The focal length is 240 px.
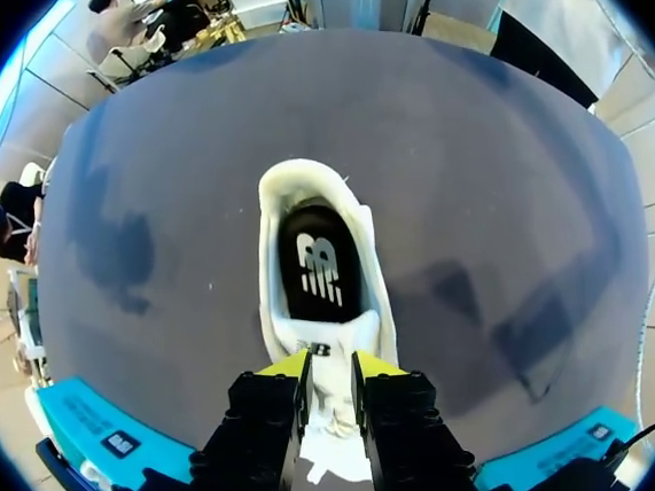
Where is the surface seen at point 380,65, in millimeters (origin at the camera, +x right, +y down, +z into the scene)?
(68, -242, 255)

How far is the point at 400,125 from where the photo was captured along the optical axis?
0.24 m

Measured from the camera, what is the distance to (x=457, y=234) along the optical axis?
22.2cm

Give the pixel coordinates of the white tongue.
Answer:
(333,396)

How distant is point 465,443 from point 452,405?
77 millimetres

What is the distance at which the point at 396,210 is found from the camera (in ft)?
0.76

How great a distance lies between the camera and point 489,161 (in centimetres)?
22.8

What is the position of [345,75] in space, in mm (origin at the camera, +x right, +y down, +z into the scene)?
(22, -220, 256)

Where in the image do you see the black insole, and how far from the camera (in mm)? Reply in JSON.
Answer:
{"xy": [318, 265], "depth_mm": 185}

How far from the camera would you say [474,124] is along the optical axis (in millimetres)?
235

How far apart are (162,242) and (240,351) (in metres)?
0.16

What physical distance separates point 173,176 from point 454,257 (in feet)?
1.12

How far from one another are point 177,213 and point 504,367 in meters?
0.43

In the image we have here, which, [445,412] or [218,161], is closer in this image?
[445,412]

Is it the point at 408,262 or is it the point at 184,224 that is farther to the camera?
the point at 184,224

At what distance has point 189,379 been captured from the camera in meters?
0.23

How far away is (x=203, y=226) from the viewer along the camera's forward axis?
245 millimetres

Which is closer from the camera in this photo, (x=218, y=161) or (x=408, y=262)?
(x=408, y=262)

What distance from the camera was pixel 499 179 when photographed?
0.738ft
